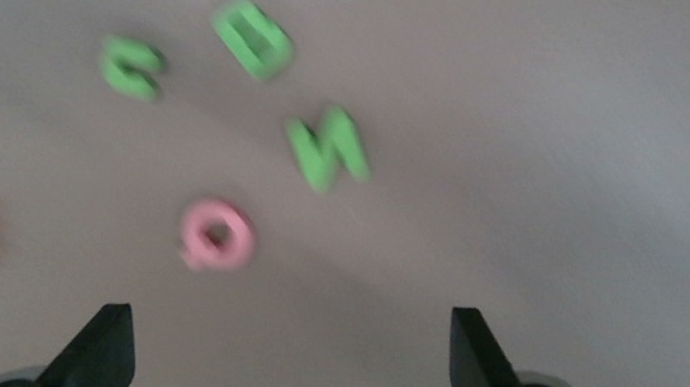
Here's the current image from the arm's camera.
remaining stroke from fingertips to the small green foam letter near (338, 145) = 9.9 centimetres
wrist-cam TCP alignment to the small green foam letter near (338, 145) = right 1.6 centimetres / up 4.7 centimetres
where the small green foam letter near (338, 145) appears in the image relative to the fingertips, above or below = above
